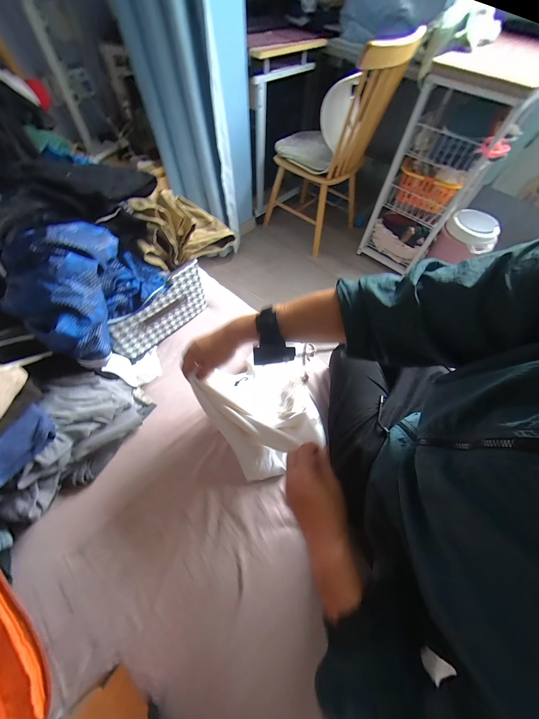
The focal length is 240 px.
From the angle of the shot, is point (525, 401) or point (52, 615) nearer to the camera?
point (525, 401)

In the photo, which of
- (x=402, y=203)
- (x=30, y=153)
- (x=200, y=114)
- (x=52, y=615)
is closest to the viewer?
(x=52, y=615)

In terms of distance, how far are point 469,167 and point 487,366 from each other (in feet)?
4.26

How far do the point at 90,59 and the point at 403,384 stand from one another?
1.71 metres

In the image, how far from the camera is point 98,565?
1.467ft

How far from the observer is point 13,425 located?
40.4 cm

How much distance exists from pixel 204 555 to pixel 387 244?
1.63 m

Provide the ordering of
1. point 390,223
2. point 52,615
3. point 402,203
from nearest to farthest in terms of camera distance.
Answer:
point 52,615
point 402,203
point 390,223

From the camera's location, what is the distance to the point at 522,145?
115.9 centimetres

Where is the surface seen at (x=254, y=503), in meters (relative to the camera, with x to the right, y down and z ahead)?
(-0.034, 0.313, 0.513)

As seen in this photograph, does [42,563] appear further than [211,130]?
No

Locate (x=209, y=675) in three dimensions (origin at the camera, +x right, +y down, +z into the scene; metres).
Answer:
(-0.097, 0.511, 0.381)

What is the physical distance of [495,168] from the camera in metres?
1.24

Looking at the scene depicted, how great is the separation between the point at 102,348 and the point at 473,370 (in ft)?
1.99

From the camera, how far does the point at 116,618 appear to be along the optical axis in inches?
16.47

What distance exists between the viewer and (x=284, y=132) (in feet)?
5.05

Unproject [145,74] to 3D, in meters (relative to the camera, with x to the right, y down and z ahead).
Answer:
(-0.430, -0.987, 0.819)

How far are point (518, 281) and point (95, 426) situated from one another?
70.3cm

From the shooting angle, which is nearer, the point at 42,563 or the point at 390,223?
the point at 42,563

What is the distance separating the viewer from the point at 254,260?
57.51 inches

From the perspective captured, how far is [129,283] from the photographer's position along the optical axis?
51.4 cm

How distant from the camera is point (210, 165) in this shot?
42.65 inches

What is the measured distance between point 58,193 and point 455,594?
799mm
